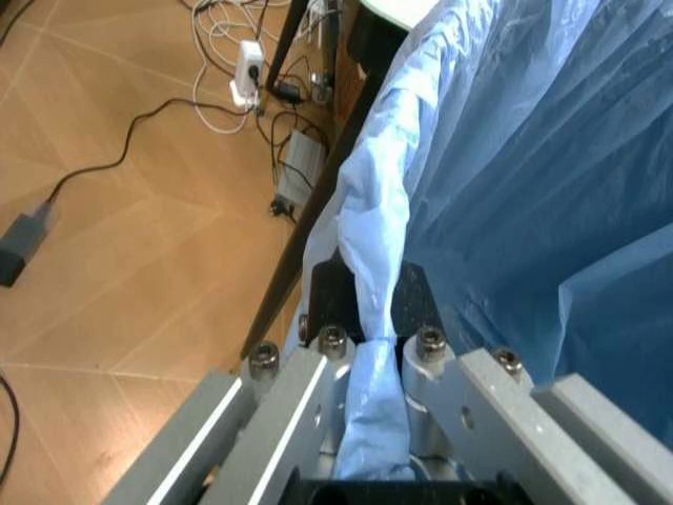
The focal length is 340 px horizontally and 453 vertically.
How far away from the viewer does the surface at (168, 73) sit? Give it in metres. ~1.176 metres
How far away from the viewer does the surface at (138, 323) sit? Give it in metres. ~0.822 metres
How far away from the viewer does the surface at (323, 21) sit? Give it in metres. ~1.621 metres
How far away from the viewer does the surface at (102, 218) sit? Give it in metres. ~0.889 metres
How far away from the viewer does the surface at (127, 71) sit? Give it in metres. ~1.112 metres
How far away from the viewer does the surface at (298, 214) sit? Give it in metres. ~1.131 metres
